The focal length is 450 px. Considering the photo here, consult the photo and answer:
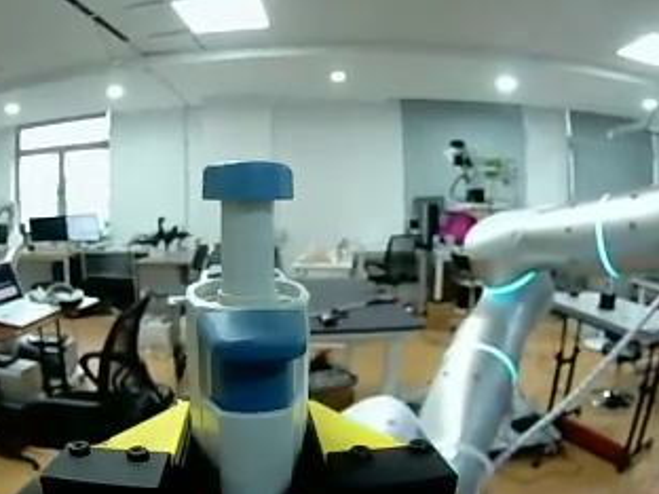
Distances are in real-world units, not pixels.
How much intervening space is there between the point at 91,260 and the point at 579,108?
670.3 centimetres

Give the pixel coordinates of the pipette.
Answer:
(246,408)

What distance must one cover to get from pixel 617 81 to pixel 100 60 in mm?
5181

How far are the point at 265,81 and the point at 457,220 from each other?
2689 mm

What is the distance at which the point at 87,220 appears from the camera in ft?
16.72

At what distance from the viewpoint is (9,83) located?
10.962 feet

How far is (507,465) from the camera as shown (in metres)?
1.97

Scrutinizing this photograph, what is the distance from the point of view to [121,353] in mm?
1548

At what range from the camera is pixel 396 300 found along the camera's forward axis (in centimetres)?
233.5

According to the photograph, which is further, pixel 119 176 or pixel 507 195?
pixel 119 176

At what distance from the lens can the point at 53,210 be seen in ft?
16.62

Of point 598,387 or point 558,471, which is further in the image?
point 598,387

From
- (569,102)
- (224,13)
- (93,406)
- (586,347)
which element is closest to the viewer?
(93,406)

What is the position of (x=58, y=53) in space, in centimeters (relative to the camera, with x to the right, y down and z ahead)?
(-223.9, -167.4, 304.6)

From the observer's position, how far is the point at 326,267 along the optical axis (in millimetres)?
3656

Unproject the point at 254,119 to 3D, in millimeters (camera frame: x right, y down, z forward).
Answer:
(-846, -1495, 5049)

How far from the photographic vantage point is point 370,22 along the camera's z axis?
3.15m

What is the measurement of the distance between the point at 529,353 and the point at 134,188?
185.82 inches
